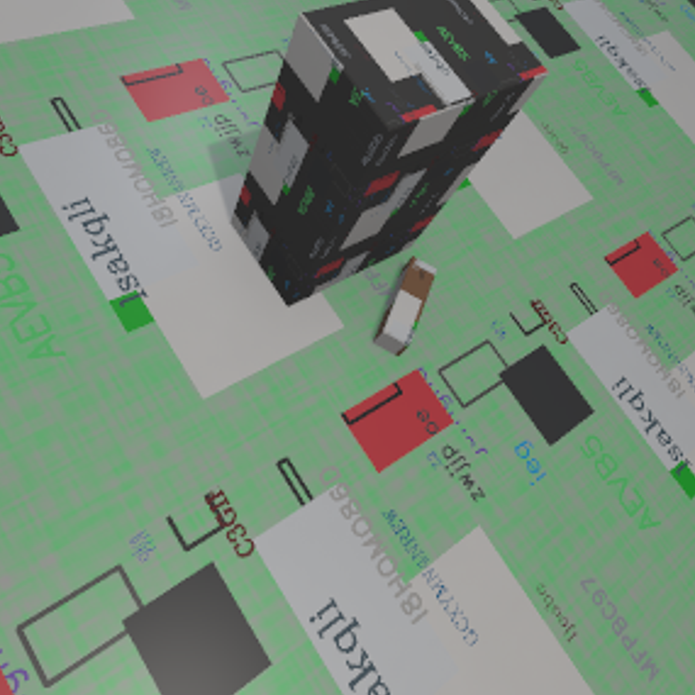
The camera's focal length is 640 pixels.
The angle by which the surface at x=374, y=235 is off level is 90 degrees.
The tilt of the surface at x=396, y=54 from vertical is 90 degrees.
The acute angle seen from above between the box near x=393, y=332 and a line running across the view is 69 degrees.
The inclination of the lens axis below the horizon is 58 degrees.
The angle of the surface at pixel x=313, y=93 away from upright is 0 degrees.
